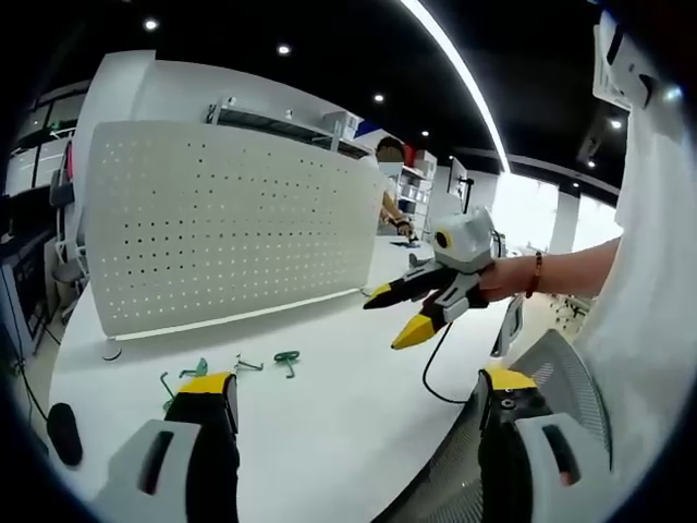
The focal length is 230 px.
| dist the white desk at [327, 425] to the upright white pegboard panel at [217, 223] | 36 cm |
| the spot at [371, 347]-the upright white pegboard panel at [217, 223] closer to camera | the upright white pegboard panel at [217, 223] |
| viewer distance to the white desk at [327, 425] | 24 cm |
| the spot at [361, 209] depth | 61 cm |
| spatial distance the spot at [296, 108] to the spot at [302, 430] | 345 cm |
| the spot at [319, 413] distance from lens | 26 cm |
